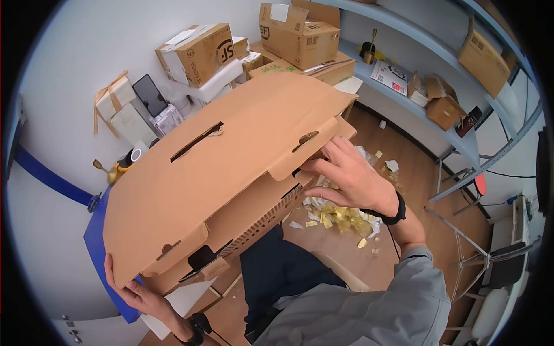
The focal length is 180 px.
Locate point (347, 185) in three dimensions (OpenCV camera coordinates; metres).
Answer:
(0.099, 0.020, 0.245)

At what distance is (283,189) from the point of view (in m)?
0.288

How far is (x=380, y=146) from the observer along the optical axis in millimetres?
1424

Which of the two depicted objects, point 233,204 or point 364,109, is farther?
point 364,109

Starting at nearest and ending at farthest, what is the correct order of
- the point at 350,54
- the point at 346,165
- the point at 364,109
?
the point at 346,165 → the point at 350,54 → the point at 364,109

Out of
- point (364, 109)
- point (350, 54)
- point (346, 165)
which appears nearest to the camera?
point (346, 165)

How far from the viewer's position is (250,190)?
0.910 feet

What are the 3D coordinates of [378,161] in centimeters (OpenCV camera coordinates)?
(84.2, -8.7, 133.1)

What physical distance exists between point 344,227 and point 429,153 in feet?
3.390

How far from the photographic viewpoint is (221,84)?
547 mm

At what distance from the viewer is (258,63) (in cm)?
65.4

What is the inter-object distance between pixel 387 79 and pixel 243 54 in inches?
32.28

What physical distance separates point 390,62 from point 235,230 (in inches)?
55.32

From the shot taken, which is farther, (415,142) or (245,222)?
(415,142)

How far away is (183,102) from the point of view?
584mm

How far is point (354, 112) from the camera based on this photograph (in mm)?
1541

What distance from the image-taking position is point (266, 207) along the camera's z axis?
0.900 feet

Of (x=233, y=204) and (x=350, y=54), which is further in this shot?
(x=350, y=54)

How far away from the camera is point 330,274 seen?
511 mm

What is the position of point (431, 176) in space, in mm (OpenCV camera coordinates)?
(1288, 34, 1080)

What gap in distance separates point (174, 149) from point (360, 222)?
112.6 centimetres

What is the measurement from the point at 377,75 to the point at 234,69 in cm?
81.4

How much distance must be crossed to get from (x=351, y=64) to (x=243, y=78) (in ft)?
1.619
